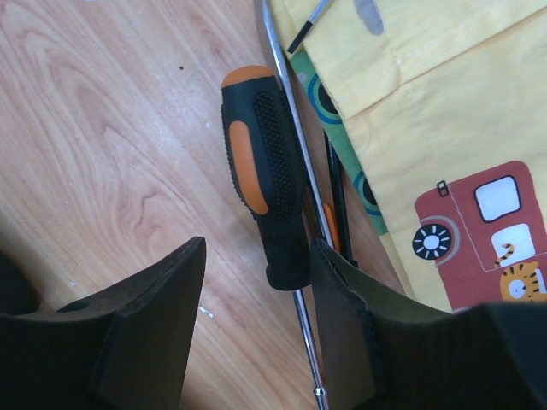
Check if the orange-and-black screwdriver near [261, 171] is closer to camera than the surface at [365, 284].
no
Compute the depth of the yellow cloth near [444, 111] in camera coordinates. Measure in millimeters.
around 138 mm
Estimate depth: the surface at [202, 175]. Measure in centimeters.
around 16.6 cm
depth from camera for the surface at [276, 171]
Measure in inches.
around 5.2 in
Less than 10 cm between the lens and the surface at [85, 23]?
no
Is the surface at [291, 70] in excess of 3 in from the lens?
yes
